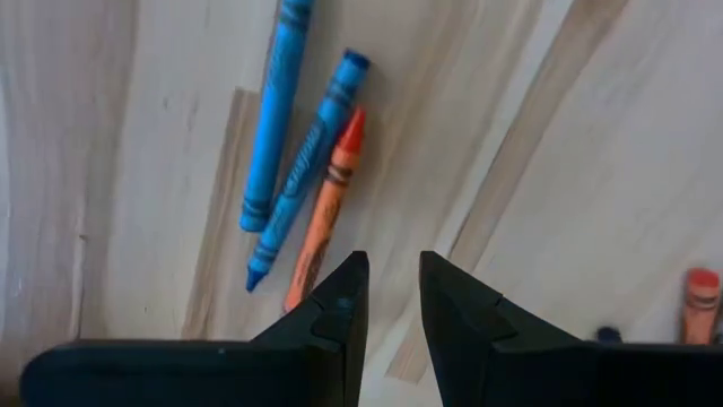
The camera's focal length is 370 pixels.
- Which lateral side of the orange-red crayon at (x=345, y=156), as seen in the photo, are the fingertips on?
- right
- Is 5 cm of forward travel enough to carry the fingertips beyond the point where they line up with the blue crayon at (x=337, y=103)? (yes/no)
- yes
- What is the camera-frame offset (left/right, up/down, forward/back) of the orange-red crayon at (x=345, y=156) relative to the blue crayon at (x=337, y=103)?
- 0.2 cm right, 1.6 cm down, 0.4 cm forward
